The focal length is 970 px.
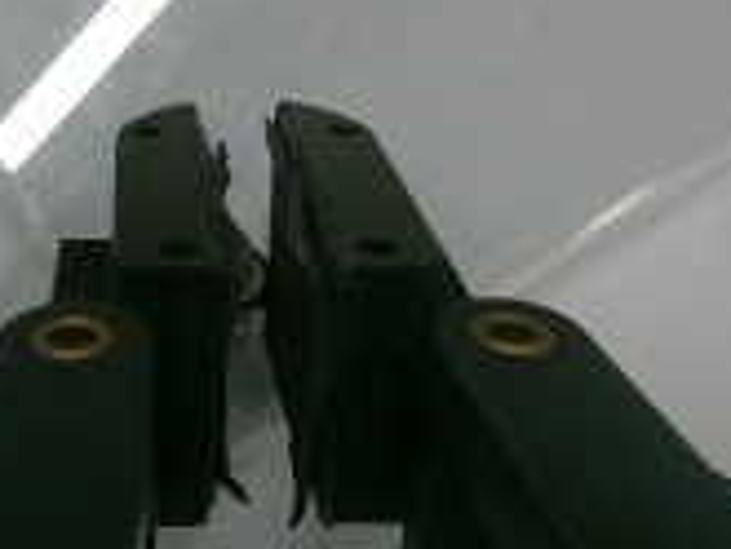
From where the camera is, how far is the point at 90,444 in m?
0.066

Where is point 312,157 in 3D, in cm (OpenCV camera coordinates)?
(-0.6, -1.2, 9.9)

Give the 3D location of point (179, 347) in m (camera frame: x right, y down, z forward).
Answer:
(-0.016, 0.006, 0.084)

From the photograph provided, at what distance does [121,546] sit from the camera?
59 millimetres

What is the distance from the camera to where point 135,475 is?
2.54 inches

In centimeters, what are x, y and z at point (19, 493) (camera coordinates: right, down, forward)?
(-2.3, 1.5, 6.1)

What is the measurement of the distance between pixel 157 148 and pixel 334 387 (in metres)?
0.033

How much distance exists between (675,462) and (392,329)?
24mm

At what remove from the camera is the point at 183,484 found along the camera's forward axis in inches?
3.38

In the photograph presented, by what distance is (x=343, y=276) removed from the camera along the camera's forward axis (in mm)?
83

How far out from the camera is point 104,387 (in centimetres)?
7.2

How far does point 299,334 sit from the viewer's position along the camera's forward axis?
0.093 metres

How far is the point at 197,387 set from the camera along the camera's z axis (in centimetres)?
8.5

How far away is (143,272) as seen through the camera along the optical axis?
8.1 cm
